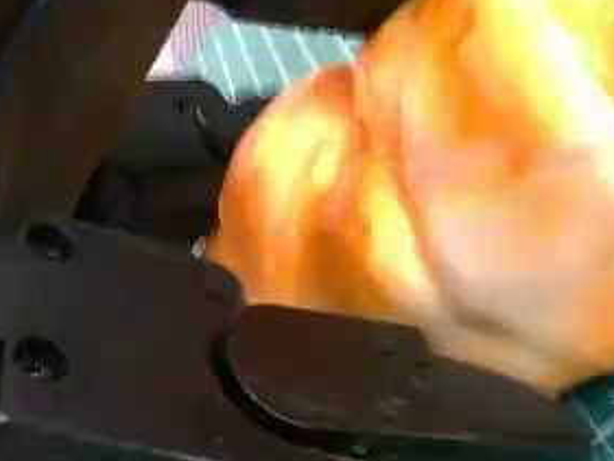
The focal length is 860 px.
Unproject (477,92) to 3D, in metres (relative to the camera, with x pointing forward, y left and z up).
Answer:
(0.101, -0.019, 0.015)

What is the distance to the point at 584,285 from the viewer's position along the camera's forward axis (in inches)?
3.92

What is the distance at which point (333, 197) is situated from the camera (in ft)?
0.37

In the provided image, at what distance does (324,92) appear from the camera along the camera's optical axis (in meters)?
0.12

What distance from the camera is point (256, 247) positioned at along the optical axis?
0.12 m

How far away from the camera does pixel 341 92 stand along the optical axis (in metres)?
0.12

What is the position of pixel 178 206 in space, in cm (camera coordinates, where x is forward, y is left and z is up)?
(13.0, 2.0, 0.4)

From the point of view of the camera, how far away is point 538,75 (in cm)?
9.7

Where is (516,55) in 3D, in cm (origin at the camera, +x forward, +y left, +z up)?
(9.8, -2.3, 1.9)

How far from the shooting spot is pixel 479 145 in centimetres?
10.1

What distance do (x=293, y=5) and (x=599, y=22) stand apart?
0.129ft

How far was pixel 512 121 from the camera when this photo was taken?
98 millimetres

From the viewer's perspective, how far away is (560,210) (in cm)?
9.7
